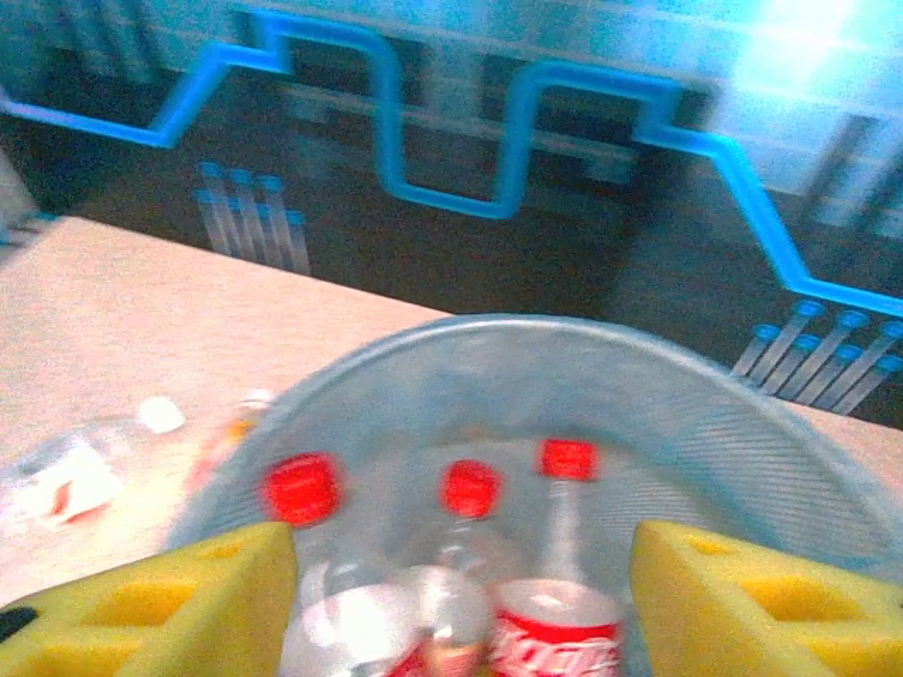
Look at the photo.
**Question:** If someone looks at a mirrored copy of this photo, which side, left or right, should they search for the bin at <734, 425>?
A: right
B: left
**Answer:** B

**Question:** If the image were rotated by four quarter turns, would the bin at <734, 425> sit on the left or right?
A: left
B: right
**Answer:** B

